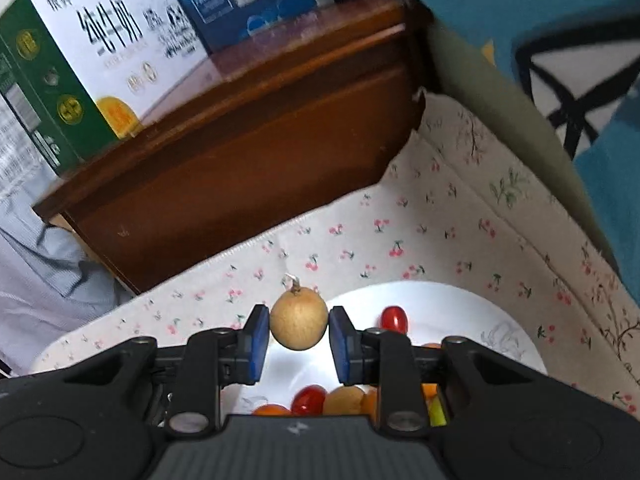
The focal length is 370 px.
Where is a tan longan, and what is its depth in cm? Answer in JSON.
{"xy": [299, 320], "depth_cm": 14.0}
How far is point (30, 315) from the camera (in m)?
0.57
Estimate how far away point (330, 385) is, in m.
0.24
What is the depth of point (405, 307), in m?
0.25
